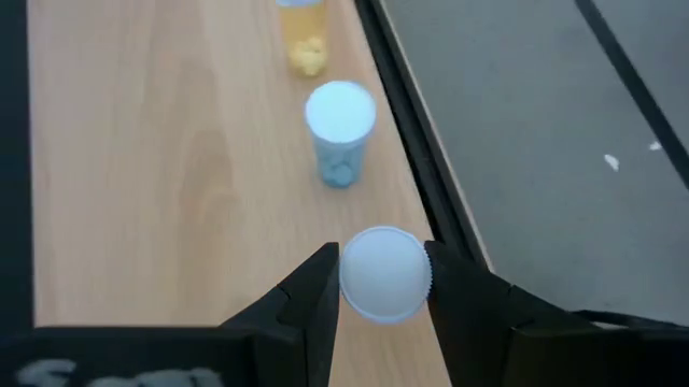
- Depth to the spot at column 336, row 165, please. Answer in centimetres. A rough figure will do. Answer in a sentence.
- Measured from the camera, the spot at column 336, row 165 is 16 cm away.
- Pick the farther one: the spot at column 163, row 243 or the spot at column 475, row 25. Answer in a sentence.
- Of the two, the spot at column 163, row 243 and the spot at column 475, row 25, the farther is the spot at column 475, row 25.
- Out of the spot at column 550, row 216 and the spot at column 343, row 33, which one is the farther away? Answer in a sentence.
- Of the spot at column 550, row 216 and the spot at column 343, row 33, the one with the larger depth is the spot at column 550, row 216.
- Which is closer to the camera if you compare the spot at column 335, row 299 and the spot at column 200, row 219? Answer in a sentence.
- Looking at the spot at column 335, row 299 and the spot at column 200, row 219, what sits nearer the lens is the spot at column 335, row 299.
